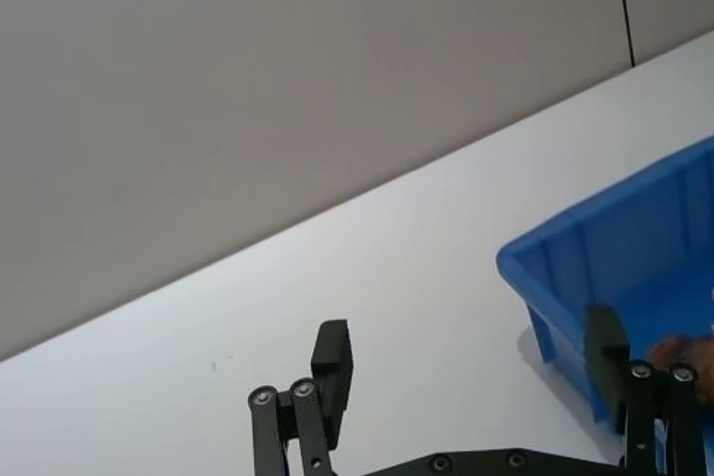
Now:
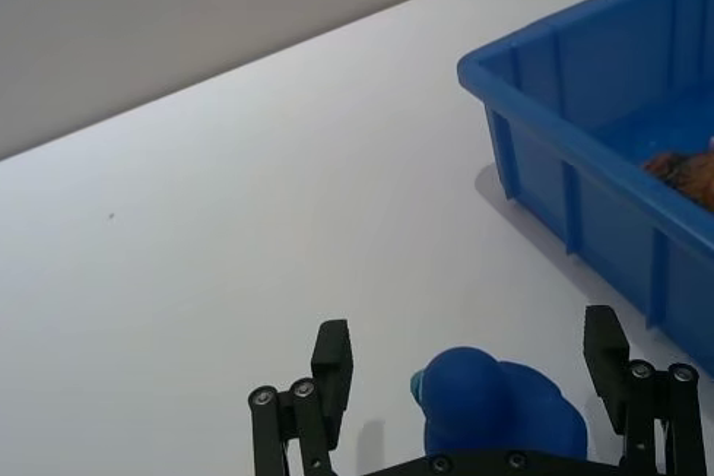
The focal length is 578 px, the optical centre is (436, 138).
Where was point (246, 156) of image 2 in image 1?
[321, 310]
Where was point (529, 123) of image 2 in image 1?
[553, 322]
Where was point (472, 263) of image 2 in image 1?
[514, 426]
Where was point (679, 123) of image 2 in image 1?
[695, 289]
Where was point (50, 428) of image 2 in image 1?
out of view
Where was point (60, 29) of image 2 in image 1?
[169, 195]
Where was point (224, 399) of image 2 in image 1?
out of view
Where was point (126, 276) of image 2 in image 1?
[226, 427]
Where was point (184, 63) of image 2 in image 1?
[266, 215]
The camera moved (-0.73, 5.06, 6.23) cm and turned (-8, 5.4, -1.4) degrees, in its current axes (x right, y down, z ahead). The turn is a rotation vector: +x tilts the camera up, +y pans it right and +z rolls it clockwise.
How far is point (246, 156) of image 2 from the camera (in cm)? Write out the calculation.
In image 1: (321, 310)
Lens distortion: small
Corrected for the turn = (321, 310) rotated by (8, -5.4, 1.4) degrees = (264, 225)
Parallax in y = 225 − 156 = 69 px
Pixels from centre = 225 − 138 = 87 px
Depth = (focal length × move down − pixels from centre × move ahead) / parallax = (578 × 5.06 − 87 × 6.23) / 69 = (2924.68 − 542.01) / 69 = 2382.67 / 69 = 34.5 cm
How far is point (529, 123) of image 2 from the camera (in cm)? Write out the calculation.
In image 1: (553, 322)
Lens distortion: small
Corrected for the turn = (553, 322) rotated by (8, -5.4, 1.4) degrees = (491, 236)
Parallax in y = 236 − 123 = 113 px
Pixels from centre = 236 − 138 = 98 px
Depth = (focal length × move down − pixels from centre × move ahead) / parallax = (578 × 5.06 − 98 × 6.23) / 113 = (2924.68 − 610.54) / 113 = 2314.14 / 113 = 20.5 cm
